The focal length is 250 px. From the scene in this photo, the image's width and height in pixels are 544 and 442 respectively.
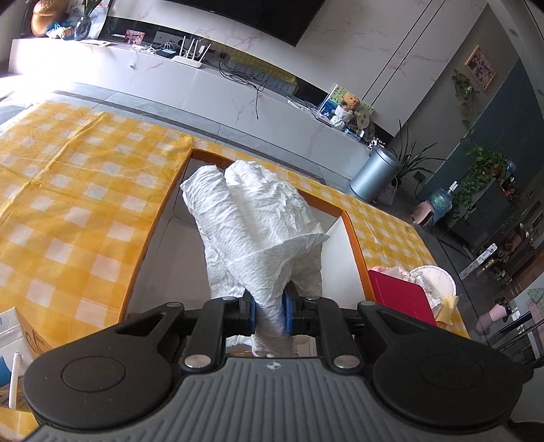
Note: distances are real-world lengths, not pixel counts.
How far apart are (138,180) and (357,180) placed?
1778mm

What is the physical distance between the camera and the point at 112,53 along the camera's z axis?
1090 mm

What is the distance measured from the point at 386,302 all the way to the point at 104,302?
289 millimetres

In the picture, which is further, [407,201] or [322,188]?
[407,201]

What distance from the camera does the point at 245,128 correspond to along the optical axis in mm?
1634

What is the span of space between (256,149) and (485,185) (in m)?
2.591

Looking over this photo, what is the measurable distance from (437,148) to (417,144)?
0.974 ft

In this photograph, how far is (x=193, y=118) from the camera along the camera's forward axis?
147.7 cm

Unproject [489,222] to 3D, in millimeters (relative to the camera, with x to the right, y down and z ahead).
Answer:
(2950, -71, 2540)

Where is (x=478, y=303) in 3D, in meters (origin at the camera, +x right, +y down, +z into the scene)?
(2.085, 0.770, 1.872)

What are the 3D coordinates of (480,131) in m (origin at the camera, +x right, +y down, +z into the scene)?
(2.232, -1.029, 1.903)

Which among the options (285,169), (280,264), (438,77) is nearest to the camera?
(280,264)

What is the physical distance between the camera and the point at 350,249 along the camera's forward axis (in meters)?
0.292

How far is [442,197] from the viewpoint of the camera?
7.648 ft

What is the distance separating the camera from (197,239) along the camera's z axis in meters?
0.324

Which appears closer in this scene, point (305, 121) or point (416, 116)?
point (305, 121)

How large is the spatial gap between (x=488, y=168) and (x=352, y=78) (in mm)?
1944

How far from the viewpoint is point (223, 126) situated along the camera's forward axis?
1587mm

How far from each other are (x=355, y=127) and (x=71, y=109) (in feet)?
6.214

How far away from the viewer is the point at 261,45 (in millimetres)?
1441

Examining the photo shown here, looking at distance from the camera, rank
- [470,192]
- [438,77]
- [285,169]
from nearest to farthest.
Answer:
[285,169] < [438,77] < [470,192]

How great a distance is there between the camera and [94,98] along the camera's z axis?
3.712ft

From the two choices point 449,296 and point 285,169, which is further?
point 285,169
